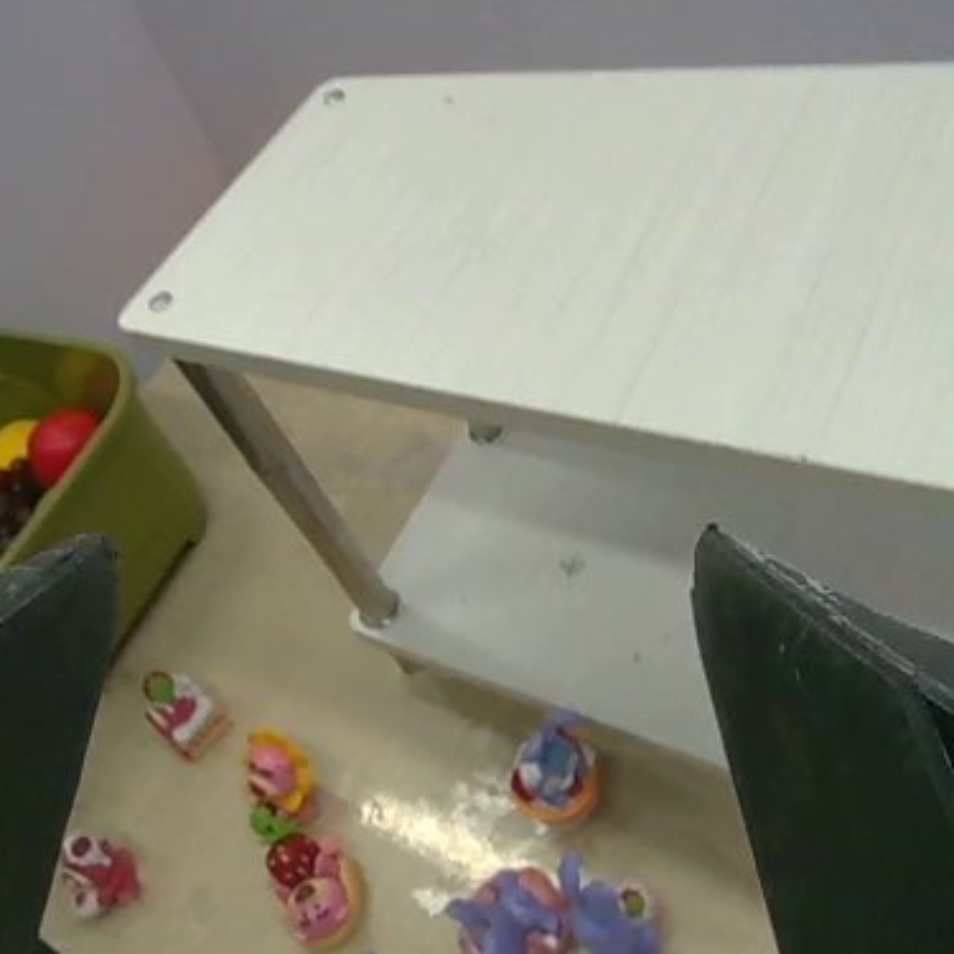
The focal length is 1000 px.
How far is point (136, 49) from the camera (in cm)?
100.7
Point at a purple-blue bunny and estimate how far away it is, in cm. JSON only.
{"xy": [619, 942], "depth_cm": 50.3}
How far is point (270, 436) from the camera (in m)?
0.53
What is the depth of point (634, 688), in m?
0.57
